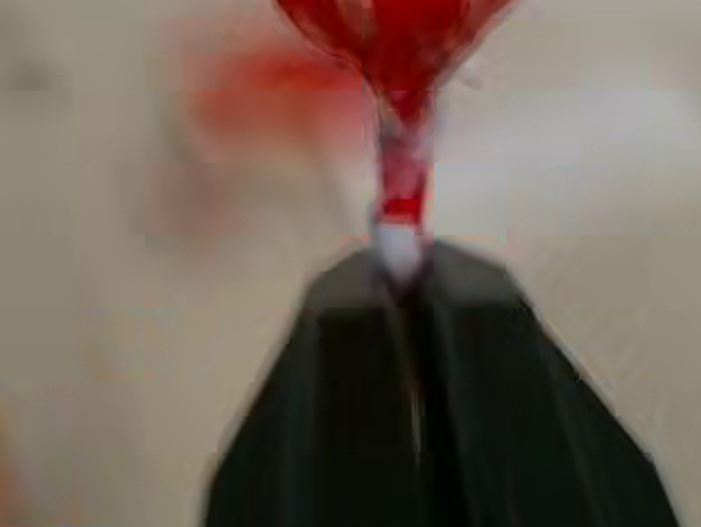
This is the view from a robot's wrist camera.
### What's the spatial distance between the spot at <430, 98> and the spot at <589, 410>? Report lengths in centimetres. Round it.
4 centimetres

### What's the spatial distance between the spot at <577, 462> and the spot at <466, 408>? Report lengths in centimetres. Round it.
1 centimetre

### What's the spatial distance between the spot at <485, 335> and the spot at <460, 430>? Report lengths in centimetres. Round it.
1 centimetre

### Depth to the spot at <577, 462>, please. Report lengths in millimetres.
66 millimetres

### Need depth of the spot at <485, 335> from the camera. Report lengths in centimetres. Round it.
7 centimetres

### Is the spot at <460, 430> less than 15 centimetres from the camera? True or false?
true

